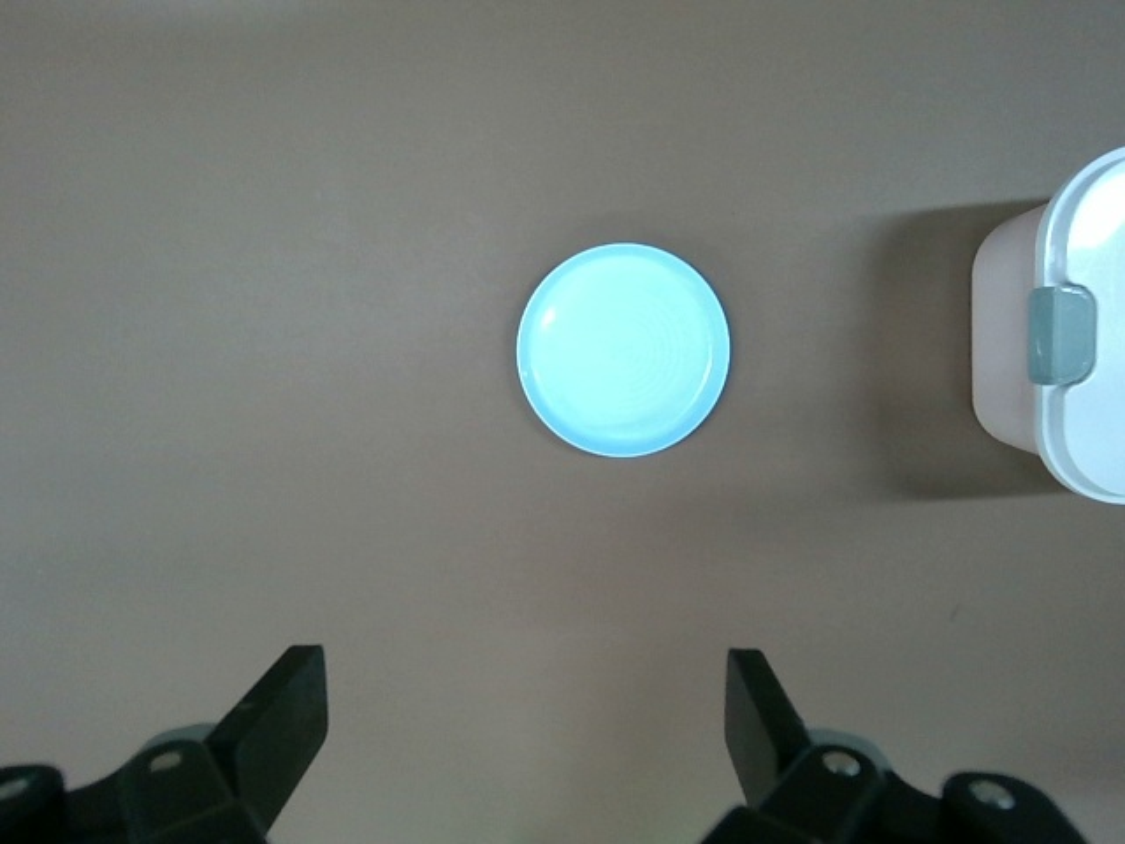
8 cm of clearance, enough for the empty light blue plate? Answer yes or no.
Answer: No.
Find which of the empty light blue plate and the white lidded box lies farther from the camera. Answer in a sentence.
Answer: The empty light blue plate, it's more distant.
